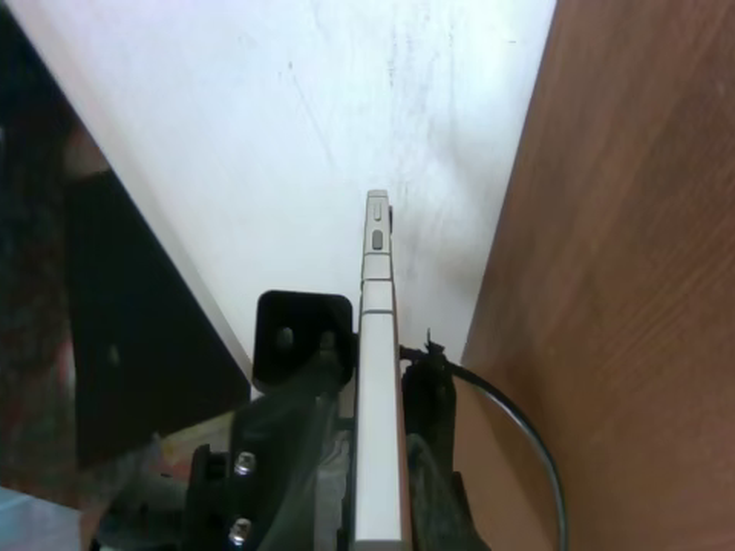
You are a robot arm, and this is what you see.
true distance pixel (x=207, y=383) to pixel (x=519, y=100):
897 mm
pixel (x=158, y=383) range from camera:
1115 mm
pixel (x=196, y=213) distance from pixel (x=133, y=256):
835 mm
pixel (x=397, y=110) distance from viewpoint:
437 mm
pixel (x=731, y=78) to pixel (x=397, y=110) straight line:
246 mm
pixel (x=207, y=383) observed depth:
1102 mm
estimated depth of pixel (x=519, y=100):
476 mm
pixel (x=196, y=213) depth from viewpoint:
454 mm
